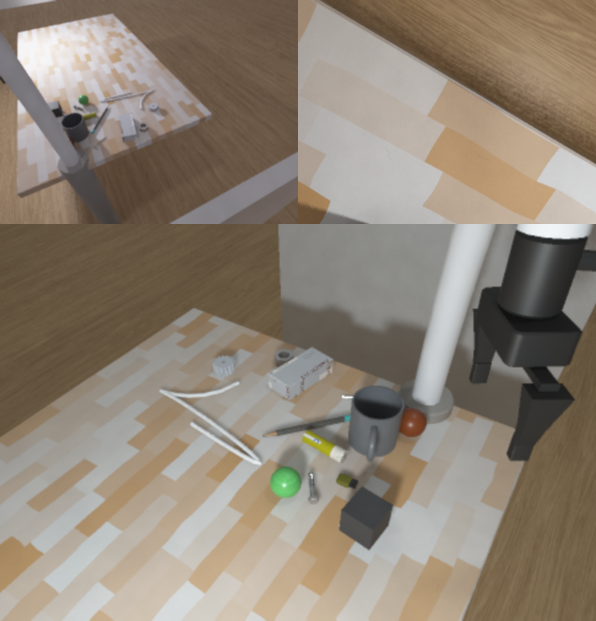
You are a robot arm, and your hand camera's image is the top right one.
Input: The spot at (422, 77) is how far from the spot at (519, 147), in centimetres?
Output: Approximately 8.7 cm
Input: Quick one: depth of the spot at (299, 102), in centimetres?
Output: Approximately 32.1 cm
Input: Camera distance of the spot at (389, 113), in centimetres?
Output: Approximately 32.9 cm
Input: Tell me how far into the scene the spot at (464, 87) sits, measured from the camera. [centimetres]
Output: Approximately 33.3 cm
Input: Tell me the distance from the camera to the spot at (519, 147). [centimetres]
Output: Approximately 34.4 cm
